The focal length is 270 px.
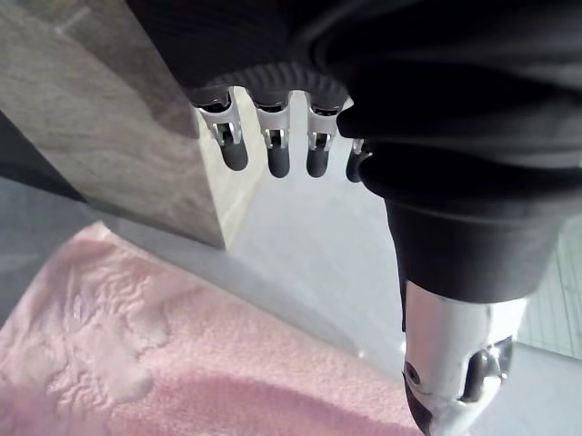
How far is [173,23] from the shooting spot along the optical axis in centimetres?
6.5

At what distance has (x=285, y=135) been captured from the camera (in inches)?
6.01

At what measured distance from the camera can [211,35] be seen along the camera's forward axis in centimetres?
6.7

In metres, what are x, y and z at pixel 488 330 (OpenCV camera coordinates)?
(0.045, 0.024, 0.064)

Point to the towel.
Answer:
(136, 362)

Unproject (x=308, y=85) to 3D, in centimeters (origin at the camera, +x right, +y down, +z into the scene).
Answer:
(0.3, -4.0, 7.7)

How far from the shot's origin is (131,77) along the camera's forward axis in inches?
5.18

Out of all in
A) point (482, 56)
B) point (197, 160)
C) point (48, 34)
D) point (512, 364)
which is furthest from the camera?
point (512, 364)

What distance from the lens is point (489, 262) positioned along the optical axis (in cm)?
5.4

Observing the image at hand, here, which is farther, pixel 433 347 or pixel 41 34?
pixel 41 34

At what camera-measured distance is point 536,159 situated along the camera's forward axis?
0.048 metres

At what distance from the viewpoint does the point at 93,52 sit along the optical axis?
0.408ft

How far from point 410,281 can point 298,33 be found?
62 millimetres

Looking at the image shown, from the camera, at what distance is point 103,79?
0.137m

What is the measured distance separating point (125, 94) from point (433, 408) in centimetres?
19.1

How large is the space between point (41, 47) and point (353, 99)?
0.545 feet

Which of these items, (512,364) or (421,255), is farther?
(512,364)

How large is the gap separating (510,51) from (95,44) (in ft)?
0.518
